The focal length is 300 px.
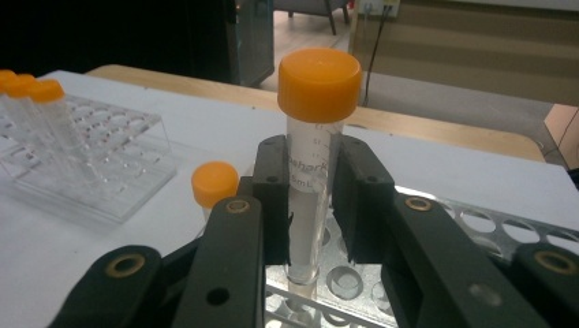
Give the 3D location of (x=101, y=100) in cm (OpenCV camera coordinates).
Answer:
(-29.1, -10.1, 45.9)

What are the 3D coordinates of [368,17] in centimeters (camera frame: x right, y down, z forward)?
(36.1, -67.1, 133.9)

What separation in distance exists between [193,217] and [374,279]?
18.4 cm

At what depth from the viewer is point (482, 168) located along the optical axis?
33.9cm

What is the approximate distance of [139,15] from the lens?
1.16 metres

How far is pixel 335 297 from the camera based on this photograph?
0.474 ft

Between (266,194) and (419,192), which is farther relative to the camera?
(419,192)

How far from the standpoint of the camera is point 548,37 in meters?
1.12

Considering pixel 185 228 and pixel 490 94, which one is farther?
pixel 490 94

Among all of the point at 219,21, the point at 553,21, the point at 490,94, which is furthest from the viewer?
the point at 490,94

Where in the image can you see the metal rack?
(478, 226)

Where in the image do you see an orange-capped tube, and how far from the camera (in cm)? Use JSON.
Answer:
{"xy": [314, 146], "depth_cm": 7.4}

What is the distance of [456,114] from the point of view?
1.85 m

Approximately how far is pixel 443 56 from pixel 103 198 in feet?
4.68

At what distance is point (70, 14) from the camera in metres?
1.00

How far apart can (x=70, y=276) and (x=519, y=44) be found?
1.54 m

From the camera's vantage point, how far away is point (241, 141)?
1.236ft

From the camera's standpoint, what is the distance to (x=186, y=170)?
1.088ft

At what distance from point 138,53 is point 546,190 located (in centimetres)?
136.7
